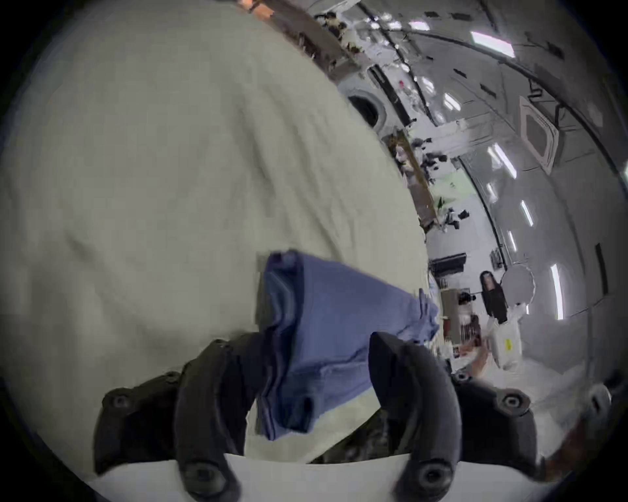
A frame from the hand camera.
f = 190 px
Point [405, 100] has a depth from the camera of 0.943 meters.
